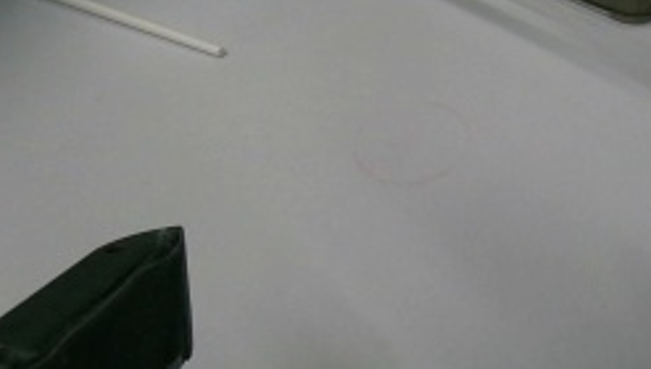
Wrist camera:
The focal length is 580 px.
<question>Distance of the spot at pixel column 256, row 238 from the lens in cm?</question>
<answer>18.0</answer>
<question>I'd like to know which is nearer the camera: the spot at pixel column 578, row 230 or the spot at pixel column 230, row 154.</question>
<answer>spot at pixel column 578, row 230</answer>
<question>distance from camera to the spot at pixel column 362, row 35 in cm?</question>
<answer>23.9</answer>
